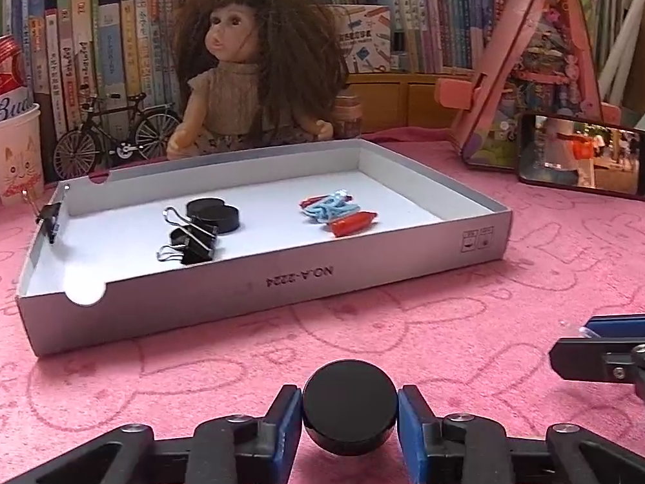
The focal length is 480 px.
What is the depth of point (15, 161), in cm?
40.3
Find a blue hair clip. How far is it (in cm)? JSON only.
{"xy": [334, 207], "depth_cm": 37.4}
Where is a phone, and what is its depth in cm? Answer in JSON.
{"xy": [582, 152], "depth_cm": 47.2}
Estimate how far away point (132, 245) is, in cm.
32.3
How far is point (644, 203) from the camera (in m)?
0.462
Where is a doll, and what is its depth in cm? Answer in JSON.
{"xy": [253, 68], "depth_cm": 46.9}
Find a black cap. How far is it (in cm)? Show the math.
Position in the image: (350, 407)
Edges: (350, 360), (350, 455)
Size in the image = 455 - 360 = 95 px
Real size: about 3.1 cm
Distance = focal length * real size / size in the image = 480 * 3.1 / 95 = 15.7 cm
